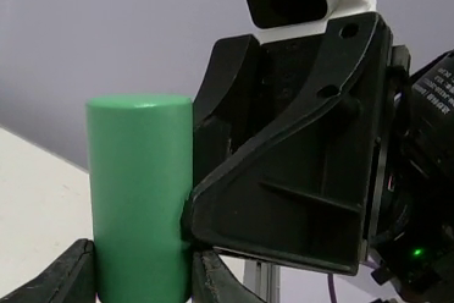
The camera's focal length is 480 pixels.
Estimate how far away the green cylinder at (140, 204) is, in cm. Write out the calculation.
True size ~ 2.5 cm
Edge pixels: (92, 204), (183, 204)
Size in the image = 183 - 92 = 91 px
Depth = focal length * true size / size in the image = 480 * 2.5 / 91 = 13.2 cm
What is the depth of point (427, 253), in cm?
28.3
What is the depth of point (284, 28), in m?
0.239
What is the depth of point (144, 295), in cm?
13.5
